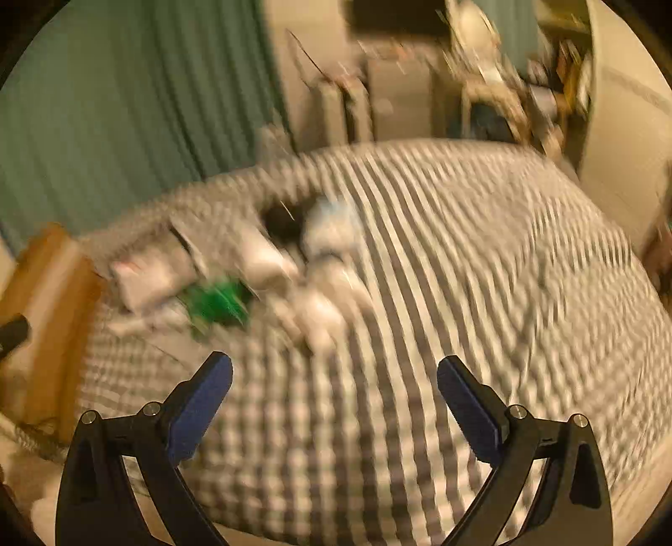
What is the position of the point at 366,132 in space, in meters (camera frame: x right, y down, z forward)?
(0.183, -0.888, 1.348)

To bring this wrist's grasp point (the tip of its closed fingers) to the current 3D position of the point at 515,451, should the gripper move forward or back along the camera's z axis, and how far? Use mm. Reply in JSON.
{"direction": "back", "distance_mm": 83}

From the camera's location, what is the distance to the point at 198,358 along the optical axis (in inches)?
7.91

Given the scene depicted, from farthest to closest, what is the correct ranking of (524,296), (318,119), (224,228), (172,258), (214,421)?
(318,119)
(224,228)
(172,258)
(524,296)
(214,421)

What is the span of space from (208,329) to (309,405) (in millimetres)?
120

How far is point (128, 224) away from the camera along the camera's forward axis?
0.348 meters

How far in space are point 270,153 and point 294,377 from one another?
4.536ft

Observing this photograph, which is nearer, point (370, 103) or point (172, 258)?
point (172, 258)

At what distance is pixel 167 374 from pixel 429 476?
0.756 ft

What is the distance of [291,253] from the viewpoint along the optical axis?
10.50 inches

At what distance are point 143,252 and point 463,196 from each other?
1.261 feet

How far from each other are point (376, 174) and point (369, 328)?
0.737ft

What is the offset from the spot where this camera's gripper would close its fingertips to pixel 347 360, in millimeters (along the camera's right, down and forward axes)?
(7, 22, 59)

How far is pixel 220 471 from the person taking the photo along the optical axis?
0.137 meters

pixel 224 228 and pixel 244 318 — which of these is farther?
pixel 224 228

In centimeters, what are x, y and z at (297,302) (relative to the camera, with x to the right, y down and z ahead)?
(-2.8, 1.5, 19.0)

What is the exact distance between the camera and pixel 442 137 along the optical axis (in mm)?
1475

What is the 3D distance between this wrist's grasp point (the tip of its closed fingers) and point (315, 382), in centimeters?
6.4

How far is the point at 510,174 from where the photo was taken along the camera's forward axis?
312mm

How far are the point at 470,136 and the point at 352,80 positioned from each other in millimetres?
829

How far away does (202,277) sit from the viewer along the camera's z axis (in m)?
0.262

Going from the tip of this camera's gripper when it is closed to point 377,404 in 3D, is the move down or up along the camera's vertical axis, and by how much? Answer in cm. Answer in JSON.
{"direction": "down", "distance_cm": 4.7}

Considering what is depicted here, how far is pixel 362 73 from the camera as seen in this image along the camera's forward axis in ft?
3.665

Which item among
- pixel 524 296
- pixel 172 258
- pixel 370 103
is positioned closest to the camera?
pixel 524 296

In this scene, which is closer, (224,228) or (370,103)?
(224,228)

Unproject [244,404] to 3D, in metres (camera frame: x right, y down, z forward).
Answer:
(-0.069, 0.092, 0.172)

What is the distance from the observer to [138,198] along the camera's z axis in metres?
1.152
